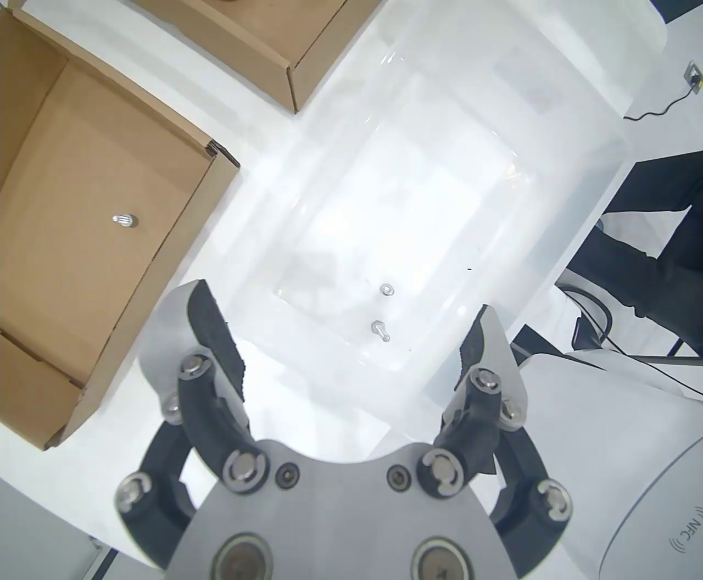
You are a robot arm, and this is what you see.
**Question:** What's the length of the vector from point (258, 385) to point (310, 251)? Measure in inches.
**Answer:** 6.3in

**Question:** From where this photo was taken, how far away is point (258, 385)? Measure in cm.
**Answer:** 29.0cm

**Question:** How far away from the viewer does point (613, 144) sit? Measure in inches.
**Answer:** 7.5in

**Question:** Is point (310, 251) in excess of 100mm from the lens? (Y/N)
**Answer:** Y

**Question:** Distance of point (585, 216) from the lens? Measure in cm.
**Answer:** 19.5cm

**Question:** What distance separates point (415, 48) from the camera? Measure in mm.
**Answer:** 248mm

